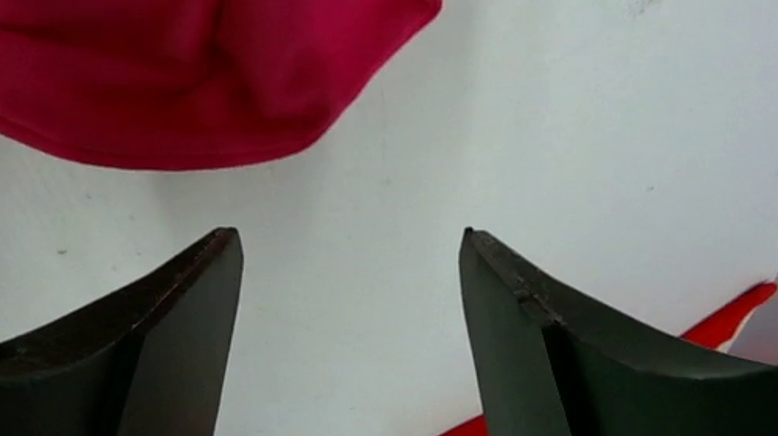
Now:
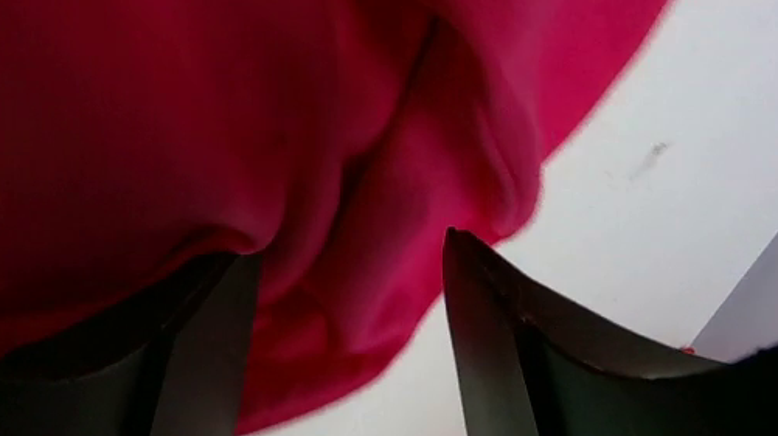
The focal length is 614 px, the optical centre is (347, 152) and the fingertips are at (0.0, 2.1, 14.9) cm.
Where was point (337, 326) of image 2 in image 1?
[249, 82]
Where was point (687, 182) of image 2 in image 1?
[712, 33]
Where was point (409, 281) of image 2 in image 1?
[323, 42]
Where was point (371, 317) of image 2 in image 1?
[281, 75]
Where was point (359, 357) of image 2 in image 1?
[276, 123]
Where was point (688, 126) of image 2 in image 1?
out of view
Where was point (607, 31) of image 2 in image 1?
out of view
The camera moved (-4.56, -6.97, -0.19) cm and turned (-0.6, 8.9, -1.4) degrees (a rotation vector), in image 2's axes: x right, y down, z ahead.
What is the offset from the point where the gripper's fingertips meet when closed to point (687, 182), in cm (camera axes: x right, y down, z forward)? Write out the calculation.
Match in image 1: (712, 33)
Lens distortion: small
Without the rotation = (712, 33) rotated by (0.6, -8.9, 1.4) degrees = (596, 43)
Parallax in y = 43 − 182 = -139 px
Pixels from centre = 43 − 152 = -109 px
Depth = (focal length × move down − pixels from centre × move ahead) / parallax = (614 × (-6.97) − (-109) × (-0.19)) / (-139) = (-4279.58 − 20.71) / (-139) = -4300.29 / (-139) = 30.9 cm
Right of the camera ≈ 17.3 cm
Down from the camera ≈ 1.5 cm
Offset = (right, down, depth) − fingertips = (17.3, 1.5, 30.9) − (0.0, 2.1, 14.9) = (17.3, -0.6, 16.0) cm
Between the fingers? no
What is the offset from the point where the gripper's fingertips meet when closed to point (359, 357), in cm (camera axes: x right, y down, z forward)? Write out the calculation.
Match in image 1: (276, 123)
Lens distortion: small
Without the rotation = (276, 123) rotated by (0.6, -8.9, 1.4) degrees = (178, 113)
Parallax in y = 113 − 357 = -244 px
Pixels from centre = 113 − 152 = -39 px
Depth = (focal length × move down − pixels from centre × move ahead) / parallax = (614 × (-6.97) − (-39) × (-0.19)) / (-244) = (-4279.58 − 7.41) / (-244) = -4286.99 / (-244) = 17.6 cm
Right of the camera = (x − centre x) × depth / focal length = (359 − 347) × 17.6 / 614 = 0.3 cm
Down from the camera = (y − centre y) × depth / focal length = (357 − 152) × 17.6 / 614 = 5.9 cm
Offset = (right, down, depth) − fingertips = (0.3, 5.9, 17.6) − (0.0, 2.1, 14.9) = (0.3, 3.8, 2.7) cm
Between the fingers? no
